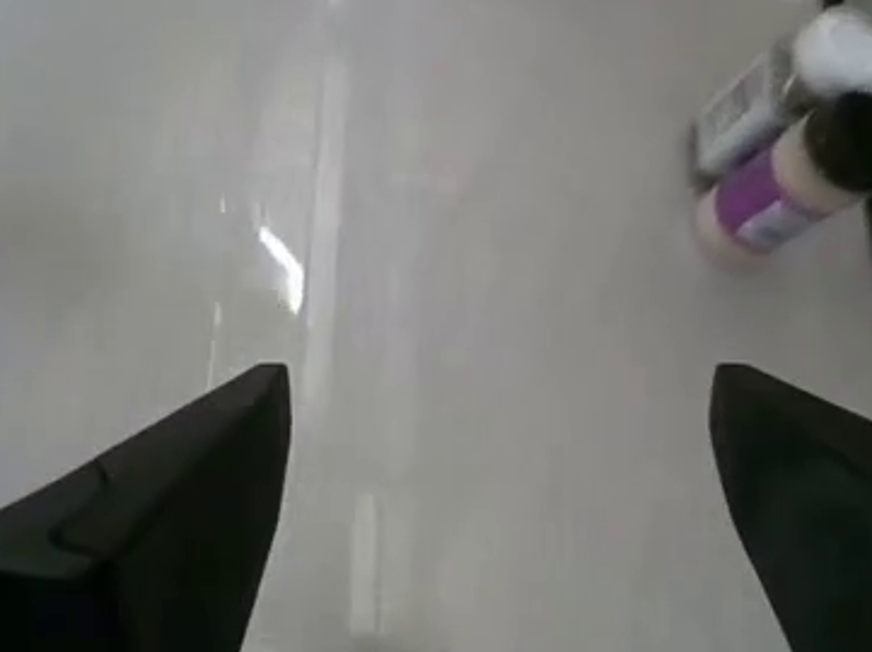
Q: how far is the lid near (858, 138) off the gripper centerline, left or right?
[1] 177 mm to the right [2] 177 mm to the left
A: [1] 177 mm to the right
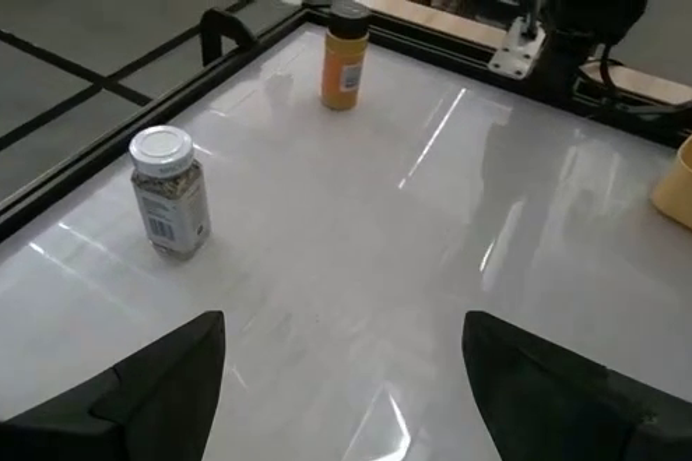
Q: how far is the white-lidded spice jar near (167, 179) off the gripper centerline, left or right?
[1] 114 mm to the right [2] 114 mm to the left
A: [2] 114 mm to the left
